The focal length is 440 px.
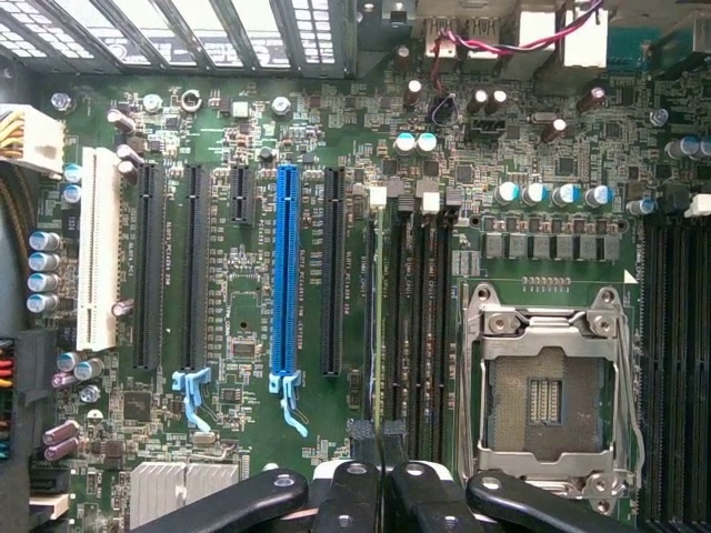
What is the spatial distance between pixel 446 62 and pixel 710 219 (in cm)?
13.5

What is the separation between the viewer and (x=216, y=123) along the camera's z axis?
0.199 meters

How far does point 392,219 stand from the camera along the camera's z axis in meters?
0.194

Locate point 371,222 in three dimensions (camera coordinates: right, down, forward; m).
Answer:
(0.007, -0.022, 0.193)

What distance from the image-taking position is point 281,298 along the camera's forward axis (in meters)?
0.189

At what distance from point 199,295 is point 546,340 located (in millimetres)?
152

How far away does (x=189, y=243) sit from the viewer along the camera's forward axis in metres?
0.191

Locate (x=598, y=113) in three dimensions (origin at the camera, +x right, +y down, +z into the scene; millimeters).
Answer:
(112, -72, 199)

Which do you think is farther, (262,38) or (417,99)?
(417,99)

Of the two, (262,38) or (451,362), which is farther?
(451,362)

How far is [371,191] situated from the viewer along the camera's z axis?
0.180 metres

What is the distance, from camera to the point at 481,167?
19.8 cm

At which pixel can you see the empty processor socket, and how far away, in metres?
(544,390), 0.194 metres

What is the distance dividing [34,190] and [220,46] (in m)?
0.107

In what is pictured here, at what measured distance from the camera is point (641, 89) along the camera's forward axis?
7.82 inches

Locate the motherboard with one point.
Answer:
[257, 133]

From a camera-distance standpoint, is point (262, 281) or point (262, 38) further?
point (262, 281)

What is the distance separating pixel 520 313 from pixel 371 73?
127 millimetres

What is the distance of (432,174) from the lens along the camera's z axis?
0.198 m
